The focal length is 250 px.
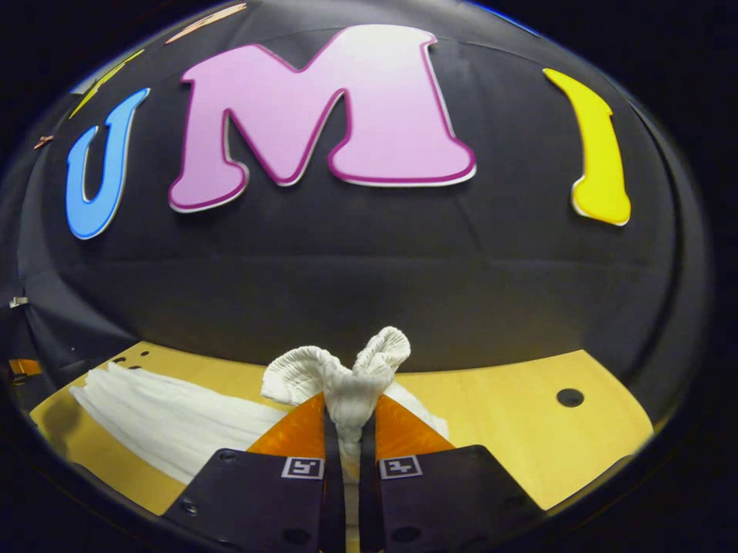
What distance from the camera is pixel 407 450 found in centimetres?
7.1

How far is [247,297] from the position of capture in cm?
30.4

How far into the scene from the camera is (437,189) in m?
0.238

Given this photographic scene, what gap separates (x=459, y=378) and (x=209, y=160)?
20.15 inches

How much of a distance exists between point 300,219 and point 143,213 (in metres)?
0.254

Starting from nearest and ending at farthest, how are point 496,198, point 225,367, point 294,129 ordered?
point 294,129, point 496,198, point 225,367

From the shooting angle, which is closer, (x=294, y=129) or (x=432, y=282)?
(x=294, y=129)

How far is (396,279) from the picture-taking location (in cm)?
28.8

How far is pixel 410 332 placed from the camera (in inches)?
12.94

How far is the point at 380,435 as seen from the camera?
0.273 feet

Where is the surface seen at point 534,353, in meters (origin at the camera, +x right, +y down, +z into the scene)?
(0.308, 0.155, 0.358)

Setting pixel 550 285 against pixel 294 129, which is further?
pixel 550 285

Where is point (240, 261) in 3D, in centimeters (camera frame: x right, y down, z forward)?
(-16.0, -2.2, 27.8)

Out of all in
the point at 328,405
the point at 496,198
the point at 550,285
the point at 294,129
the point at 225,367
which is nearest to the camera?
the point at 328,405

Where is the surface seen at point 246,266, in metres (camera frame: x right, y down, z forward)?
(-0.153, -0.014, 0.281)

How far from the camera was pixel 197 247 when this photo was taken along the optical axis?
0.874 ft

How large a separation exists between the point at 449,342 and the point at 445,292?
0.329ft

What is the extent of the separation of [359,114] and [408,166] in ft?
0.271

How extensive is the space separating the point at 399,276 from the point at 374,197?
105mm

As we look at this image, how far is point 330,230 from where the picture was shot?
26.0 cm

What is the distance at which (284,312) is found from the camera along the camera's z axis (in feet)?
1.035

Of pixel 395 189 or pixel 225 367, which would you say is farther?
pixel 225 367

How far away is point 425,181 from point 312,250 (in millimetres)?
151
